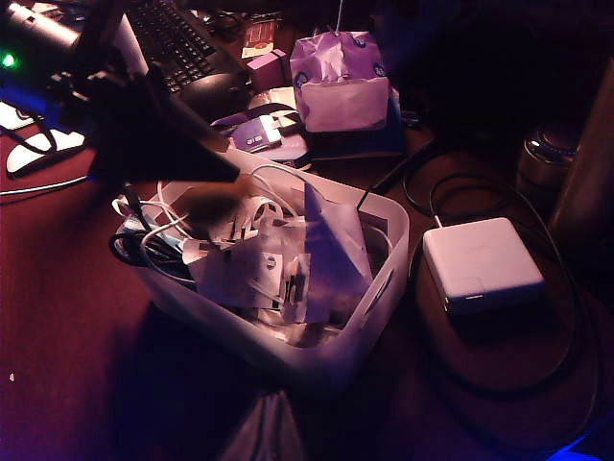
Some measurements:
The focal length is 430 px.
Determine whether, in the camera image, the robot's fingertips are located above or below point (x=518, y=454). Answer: In the camera image, the robot's fingertips are above point (x=518, y=454).
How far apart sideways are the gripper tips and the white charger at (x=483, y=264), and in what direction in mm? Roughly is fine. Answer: Probably 148 millimeters right.
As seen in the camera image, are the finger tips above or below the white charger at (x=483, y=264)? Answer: In the camera image, the finger tips are below the white charger at (x=483, y=264).
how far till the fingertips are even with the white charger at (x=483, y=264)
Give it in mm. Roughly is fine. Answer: About 242 millimeters, forward only.
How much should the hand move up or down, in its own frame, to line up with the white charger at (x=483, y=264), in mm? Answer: It's 138 millimeters down in the gripper's frame.
